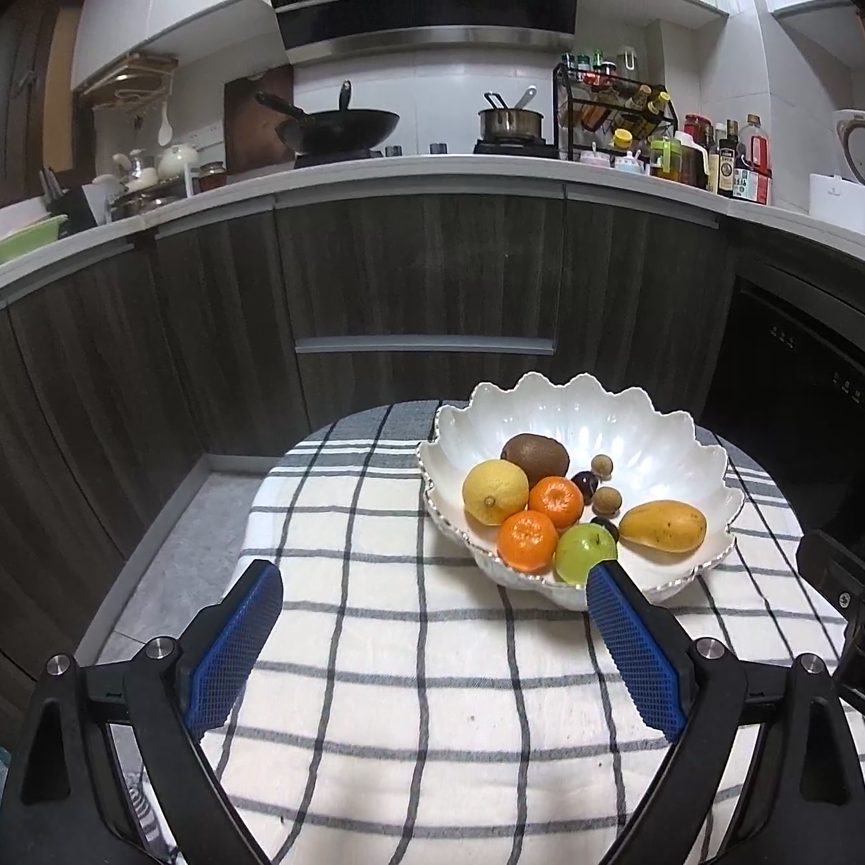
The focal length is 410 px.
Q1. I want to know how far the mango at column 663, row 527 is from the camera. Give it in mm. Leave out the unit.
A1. 281

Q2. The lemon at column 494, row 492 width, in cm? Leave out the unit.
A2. 5.6

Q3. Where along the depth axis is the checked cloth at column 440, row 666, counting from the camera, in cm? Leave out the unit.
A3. 25.0

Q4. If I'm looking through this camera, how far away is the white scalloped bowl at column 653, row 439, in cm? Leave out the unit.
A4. 38.8

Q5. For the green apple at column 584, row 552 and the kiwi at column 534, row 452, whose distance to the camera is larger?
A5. kiwi

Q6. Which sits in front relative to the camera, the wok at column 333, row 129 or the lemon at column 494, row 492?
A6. lemon

